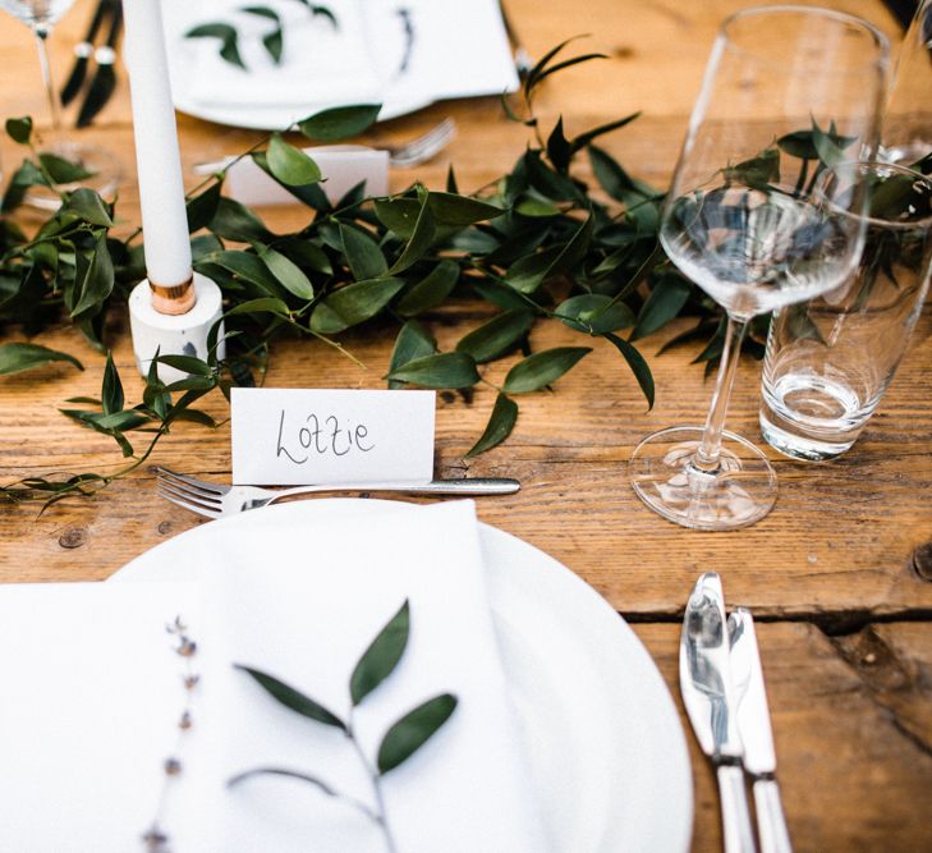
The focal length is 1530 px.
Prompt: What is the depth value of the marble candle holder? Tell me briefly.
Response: Depth: 726 mm.

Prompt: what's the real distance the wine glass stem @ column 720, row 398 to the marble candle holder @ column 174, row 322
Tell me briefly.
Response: Around 259 mm.

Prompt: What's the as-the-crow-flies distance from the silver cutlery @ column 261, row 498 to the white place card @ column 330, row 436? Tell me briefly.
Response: Roughly 42 mm in a straight line.

